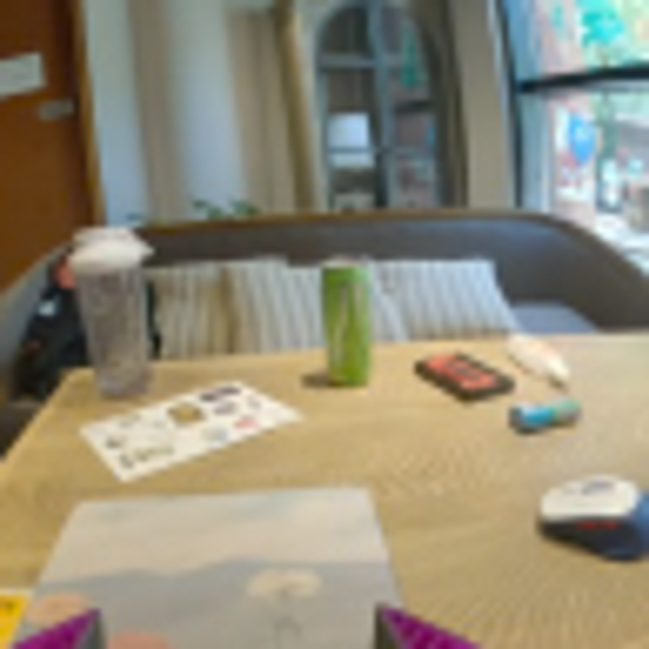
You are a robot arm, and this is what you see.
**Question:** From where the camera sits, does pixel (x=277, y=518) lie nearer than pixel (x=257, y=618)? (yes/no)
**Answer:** No.

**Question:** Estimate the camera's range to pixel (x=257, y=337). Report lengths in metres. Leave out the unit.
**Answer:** 1.418

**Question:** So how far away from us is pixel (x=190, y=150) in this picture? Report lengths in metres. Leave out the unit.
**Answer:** 2.874

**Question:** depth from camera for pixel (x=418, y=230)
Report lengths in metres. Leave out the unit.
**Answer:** 1.761

